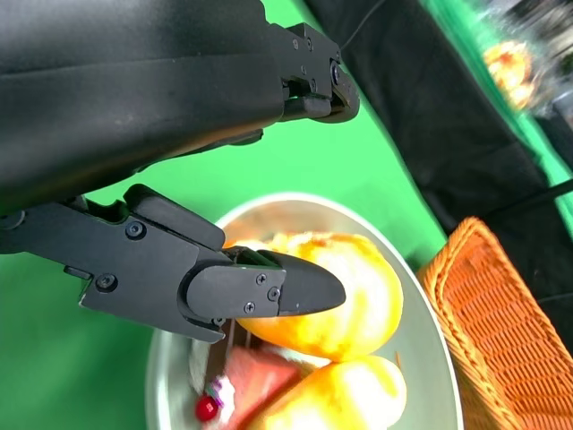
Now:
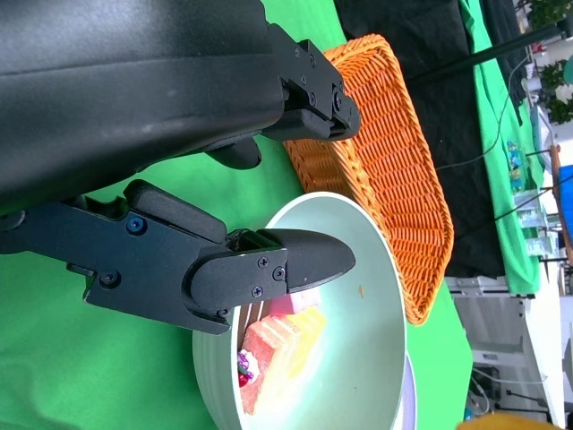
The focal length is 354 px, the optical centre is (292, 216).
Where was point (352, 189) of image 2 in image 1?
[493, 417]
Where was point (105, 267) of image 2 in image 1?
on the gripper
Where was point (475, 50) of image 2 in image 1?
[551, 183]
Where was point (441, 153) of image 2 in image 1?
[540, 285]
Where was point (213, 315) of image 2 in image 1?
on the gripper
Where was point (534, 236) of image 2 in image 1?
out of view
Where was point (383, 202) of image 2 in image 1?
[506, 382]
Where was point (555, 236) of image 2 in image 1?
out of view
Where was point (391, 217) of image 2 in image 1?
[520, 400]
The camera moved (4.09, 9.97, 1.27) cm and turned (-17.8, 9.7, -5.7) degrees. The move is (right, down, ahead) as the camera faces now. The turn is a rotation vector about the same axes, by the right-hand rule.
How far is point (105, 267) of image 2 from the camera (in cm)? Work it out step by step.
Same point in image 1: it moves with the camera, so can't triangulate
Depth ≈ 9.1 cm
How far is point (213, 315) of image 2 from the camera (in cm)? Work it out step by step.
Same point in image 1: it moves with the camera, so can't triangulate
Depth ≈ 11.7 cm
